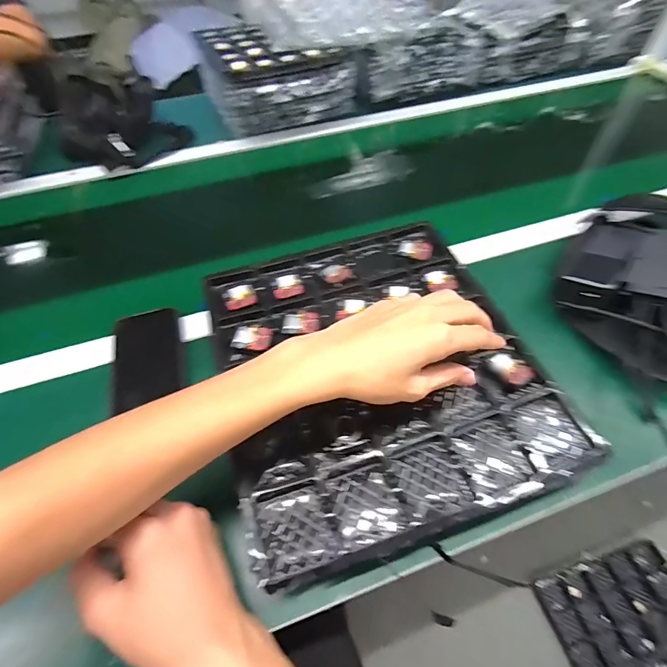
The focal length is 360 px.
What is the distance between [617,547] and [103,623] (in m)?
1.12

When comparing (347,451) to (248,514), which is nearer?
(248,514)

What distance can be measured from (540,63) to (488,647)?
4.445 feet

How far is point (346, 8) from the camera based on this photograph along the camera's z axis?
719 mm

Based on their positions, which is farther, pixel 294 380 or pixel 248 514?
pixel 248 514

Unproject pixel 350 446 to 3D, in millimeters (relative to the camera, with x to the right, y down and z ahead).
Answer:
(15, 102, 322)

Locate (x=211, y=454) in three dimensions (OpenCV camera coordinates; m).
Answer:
(-0.082, 0.082, 0.241)

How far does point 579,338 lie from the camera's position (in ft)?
1.37

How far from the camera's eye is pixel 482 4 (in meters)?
0.92

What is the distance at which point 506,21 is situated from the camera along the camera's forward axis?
2.707 feet

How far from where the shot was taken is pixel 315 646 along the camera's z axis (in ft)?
1.32

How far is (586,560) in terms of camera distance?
2.919 feet

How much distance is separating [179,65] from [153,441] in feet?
9.15

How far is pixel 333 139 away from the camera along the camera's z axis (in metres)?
0.86

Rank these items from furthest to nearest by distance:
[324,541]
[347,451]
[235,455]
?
[235,455], [347,451], [324,541]

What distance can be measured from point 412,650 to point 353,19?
129.1 centimetres

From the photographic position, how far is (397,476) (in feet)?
1.02

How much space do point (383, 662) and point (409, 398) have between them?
771 mm

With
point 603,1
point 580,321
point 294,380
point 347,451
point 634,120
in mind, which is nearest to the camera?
point 294,380

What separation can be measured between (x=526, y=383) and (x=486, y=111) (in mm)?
855

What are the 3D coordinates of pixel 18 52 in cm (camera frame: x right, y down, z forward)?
(-49.5, -44.1, 56.4)

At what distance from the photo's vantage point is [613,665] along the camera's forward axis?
76.5cm

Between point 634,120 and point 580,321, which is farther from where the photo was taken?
point 634,120
